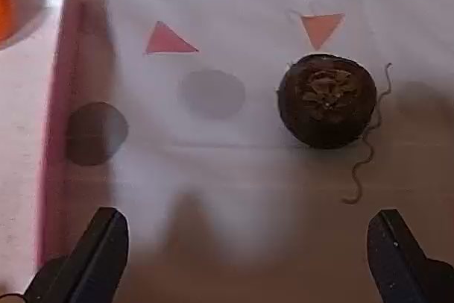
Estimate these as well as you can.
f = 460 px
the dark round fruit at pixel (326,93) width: 0.039 m
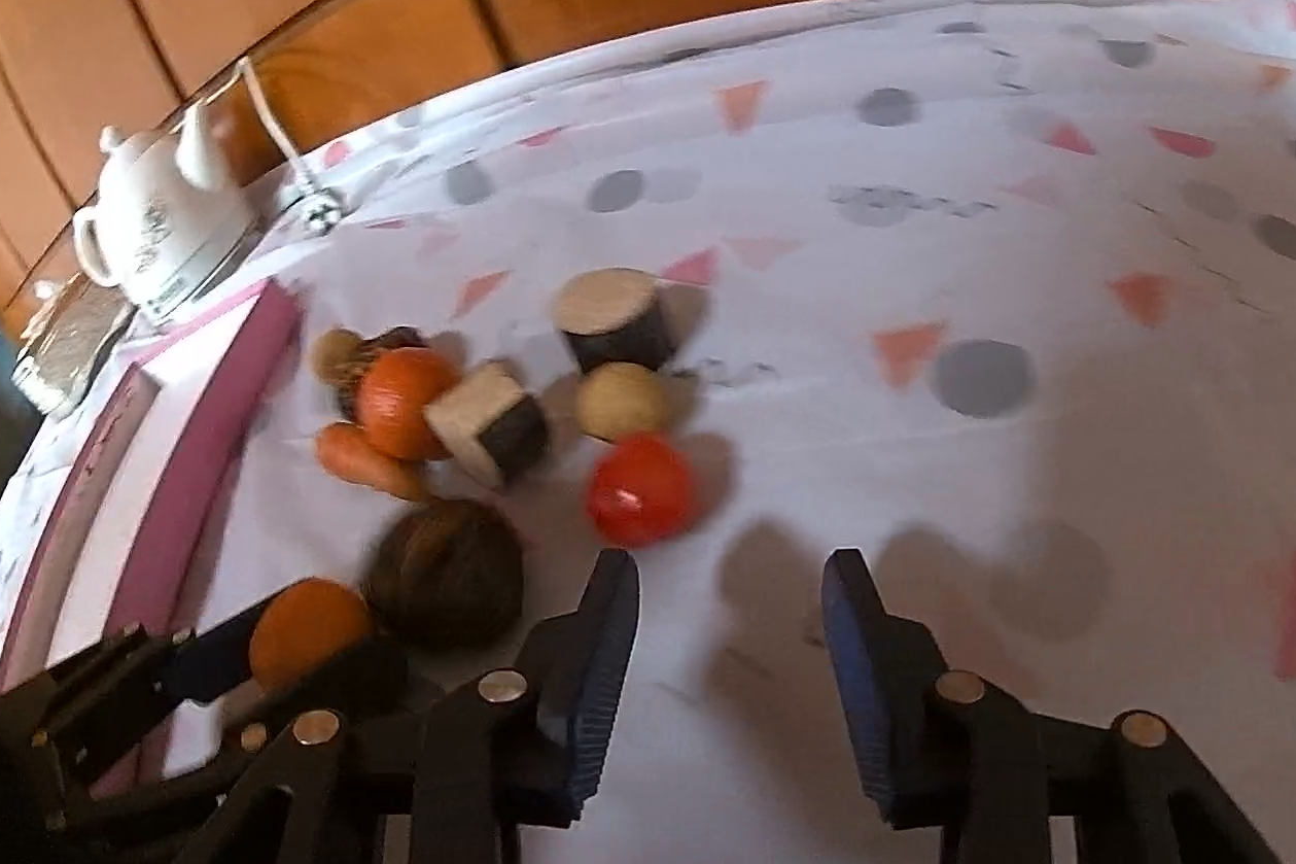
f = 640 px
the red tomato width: 0.028 m
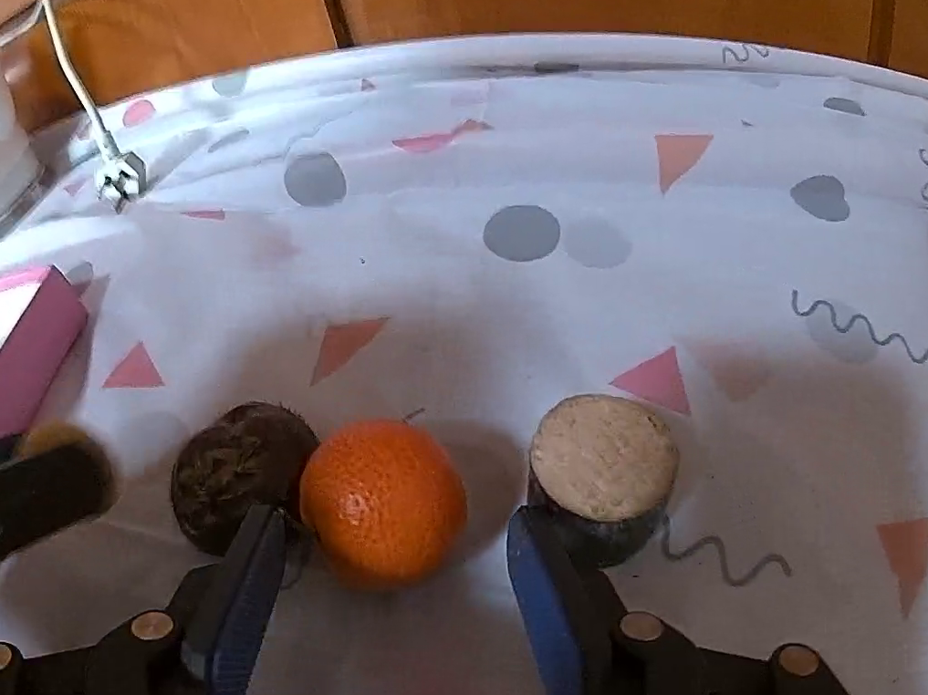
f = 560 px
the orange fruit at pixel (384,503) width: 0.032 m
